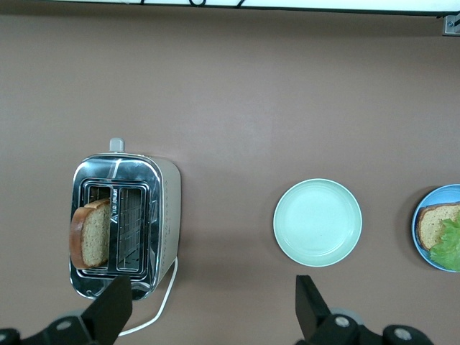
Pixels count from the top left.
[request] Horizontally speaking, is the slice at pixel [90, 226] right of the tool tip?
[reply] No.
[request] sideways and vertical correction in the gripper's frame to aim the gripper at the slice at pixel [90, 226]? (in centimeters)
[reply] 21.2 centimeters to the left, 4.0 centimeters down.
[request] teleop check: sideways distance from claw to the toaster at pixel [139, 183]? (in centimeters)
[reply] 14.3 centimeters to the left.
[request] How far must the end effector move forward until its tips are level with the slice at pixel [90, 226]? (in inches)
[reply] ~10.4 inches.
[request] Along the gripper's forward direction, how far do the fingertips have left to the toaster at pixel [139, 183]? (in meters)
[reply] ~0.297 meters.
